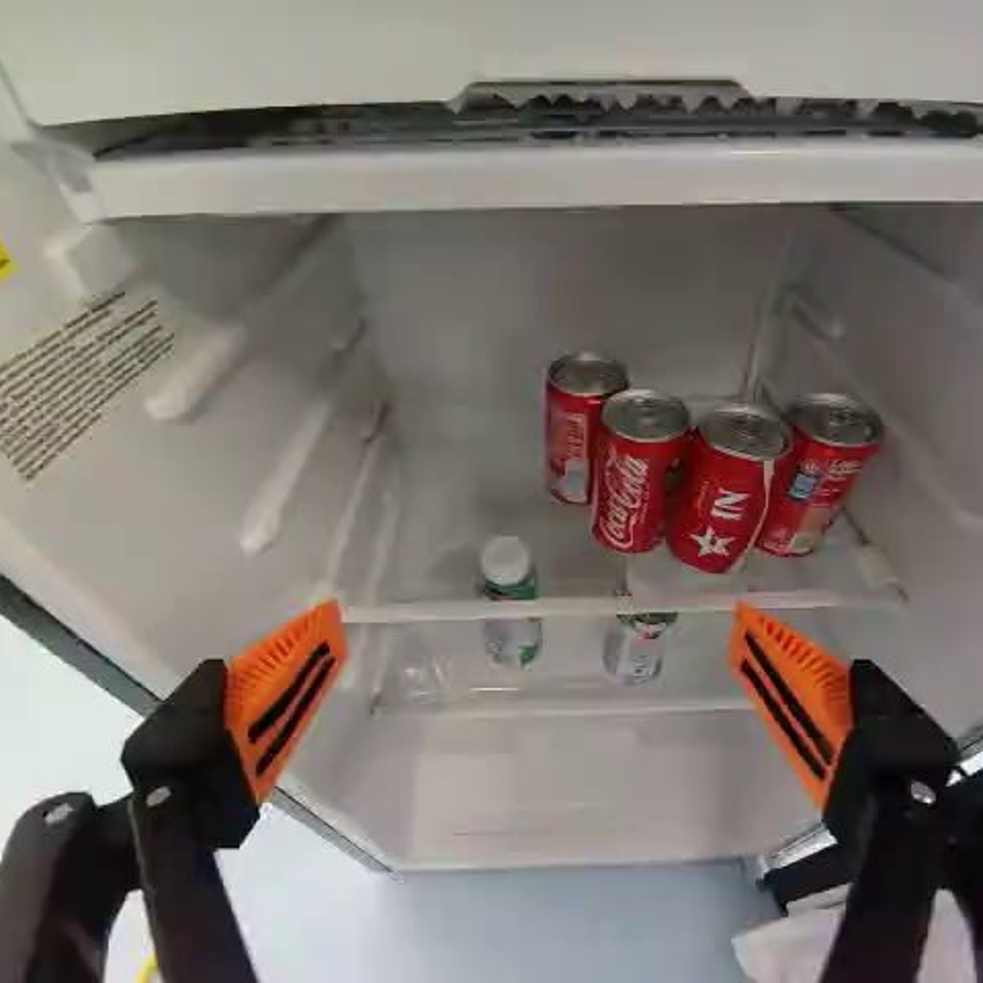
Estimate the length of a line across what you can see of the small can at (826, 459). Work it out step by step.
Actual size ≈ 10.6 cm
Endpoints: (805, 553), (841, 395)
Size in pixels = √((841 - 805)² + (553 - 395)²) = 162 px
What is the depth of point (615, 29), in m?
0.128
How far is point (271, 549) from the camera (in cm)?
28.0
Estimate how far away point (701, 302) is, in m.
0.453
